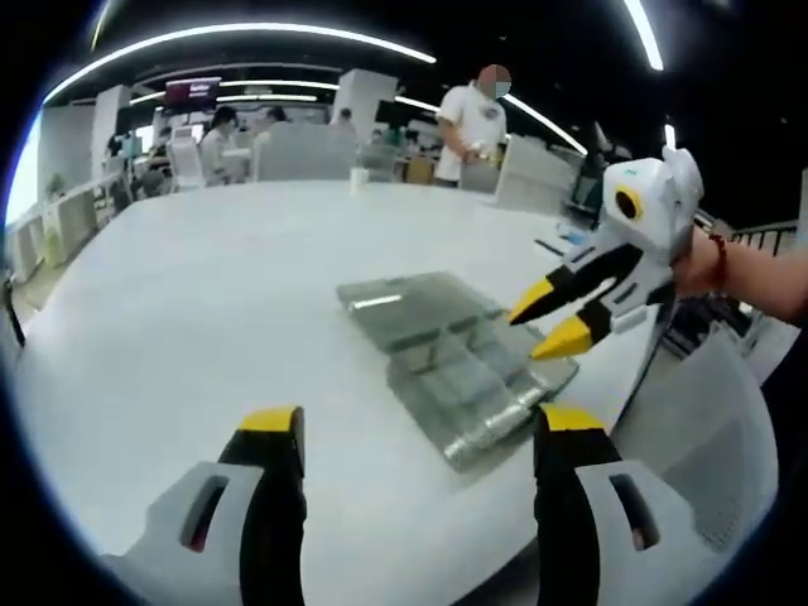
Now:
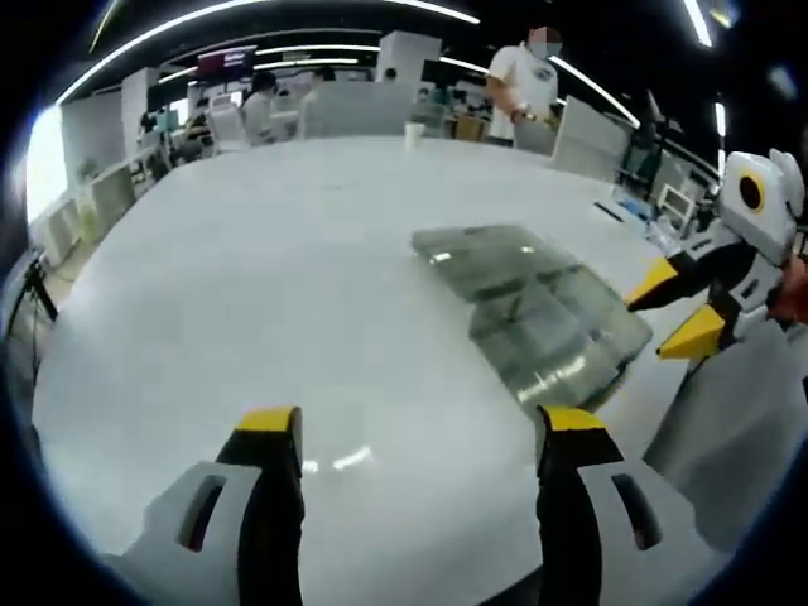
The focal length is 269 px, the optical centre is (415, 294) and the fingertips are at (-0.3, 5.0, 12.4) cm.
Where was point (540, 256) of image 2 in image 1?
[456, 305]
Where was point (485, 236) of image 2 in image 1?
[405, 287]
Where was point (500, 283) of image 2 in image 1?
[413, 334]
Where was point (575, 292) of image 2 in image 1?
[493, 337]
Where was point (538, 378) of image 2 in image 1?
[455, 424]
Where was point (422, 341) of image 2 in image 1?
[343, 392]
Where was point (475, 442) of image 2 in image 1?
[396, 486]
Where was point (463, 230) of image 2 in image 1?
[386, 281]
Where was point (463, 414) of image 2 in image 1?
[387, 461]
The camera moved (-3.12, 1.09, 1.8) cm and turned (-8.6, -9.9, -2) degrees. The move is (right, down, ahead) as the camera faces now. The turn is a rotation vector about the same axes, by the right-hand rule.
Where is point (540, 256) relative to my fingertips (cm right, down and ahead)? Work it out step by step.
Same point in image 1: (456, 305)
Lens distortion: too large to triangulate
Depth ≈ 30.0 cm
Right of the camera ≈ 15.3 cm
Down from the camera ≈ -4.5 cm
Offset = (right, down, depth) - fingertips = (15.3, -4.5, 30.0) - (-0.3, 5.0, 12.4) = (15.6, -9.5, 17.6) cm
Between the fingers? no
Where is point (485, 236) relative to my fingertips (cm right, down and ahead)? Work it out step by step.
Same point in image 1: (405, 287)
Lens distortion: too large to triangulate
Depth ≈ 32.2 cm
Right of the camera ≈ 8.7 cm
Down from the camera ≈ -7.2 cm
Offset = (right, down, depth) - fingertips = (8.7, -7.2, 32.2) - (-0.3, 5.0, 12.4) = (9.0, -12.2, 19.8) cm
Between the fingers? no
